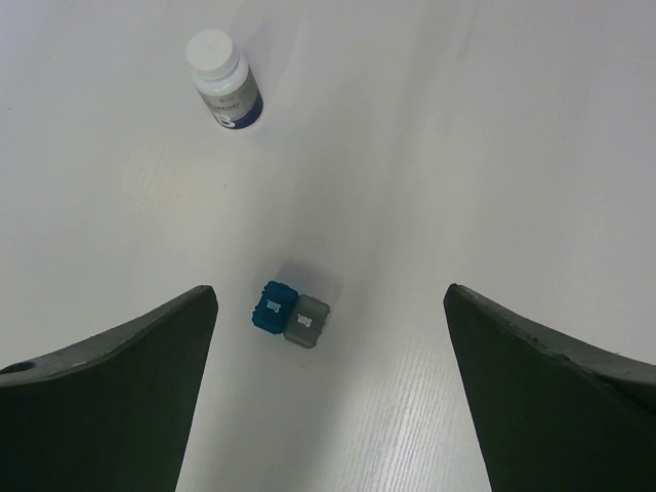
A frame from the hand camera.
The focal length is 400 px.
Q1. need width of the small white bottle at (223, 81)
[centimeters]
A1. 4.6 cm

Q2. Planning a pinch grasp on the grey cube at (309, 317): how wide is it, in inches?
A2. 1.1 in

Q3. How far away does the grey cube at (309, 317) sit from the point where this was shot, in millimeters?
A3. 319 mm

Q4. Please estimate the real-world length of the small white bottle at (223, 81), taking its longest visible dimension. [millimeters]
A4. 87 mm

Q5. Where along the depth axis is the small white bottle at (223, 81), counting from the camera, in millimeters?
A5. 323 mm

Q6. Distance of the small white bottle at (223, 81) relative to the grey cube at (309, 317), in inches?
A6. 8.0 in

